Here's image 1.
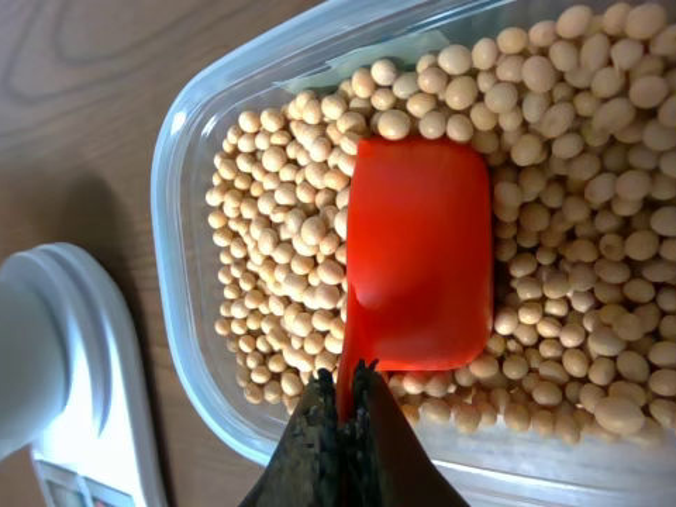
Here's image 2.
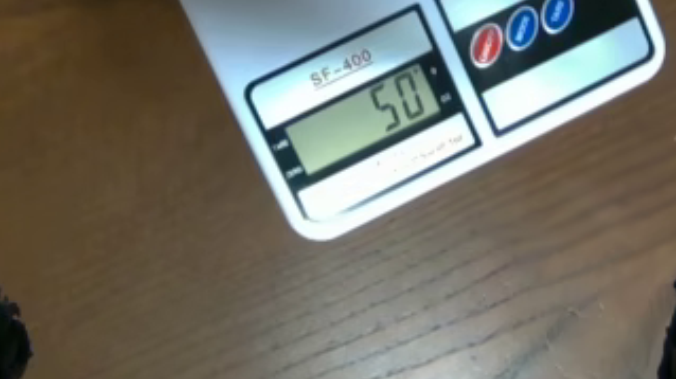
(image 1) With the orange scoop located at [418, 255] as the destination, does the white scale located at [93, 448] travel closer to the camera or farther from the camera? closer
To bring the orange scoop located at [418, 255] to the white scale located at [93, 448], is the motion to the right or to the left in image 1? left
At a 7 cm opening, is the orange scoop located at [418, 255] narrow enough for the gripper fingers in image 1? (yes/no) yes
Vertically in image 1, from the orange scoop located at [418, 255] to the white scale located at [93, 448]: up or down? down
